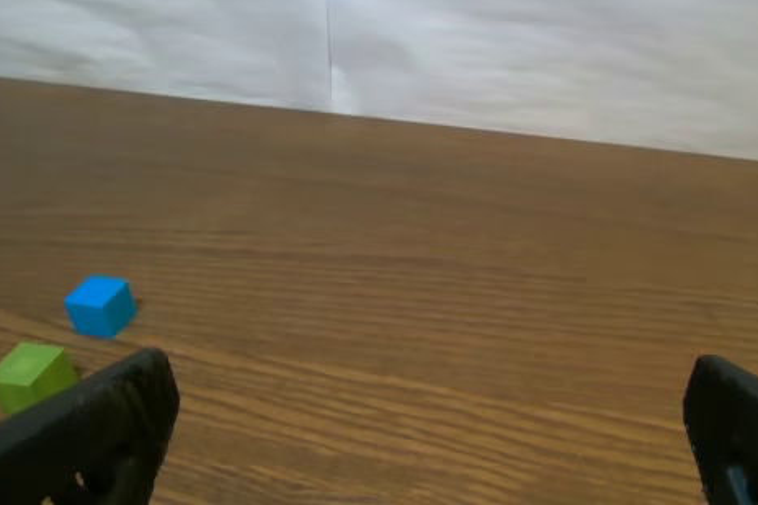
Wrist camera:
**In three-dimensional space, how far apart are the green cube at pixel 31,373 and the blue cube at pixel 100,306? Round it. Use a full sentence.**
Going straight from the green cube at pixel 31,373 to the blue cube at pixel 100,306 covers 0.06 meters.

**Ignore everything else; how wide is the blue cube at pixel 100,306? Round it. Use a full sentence.**
To grasp the blue cube at pixel 100,306, the gripper must open about 0.04 meters.

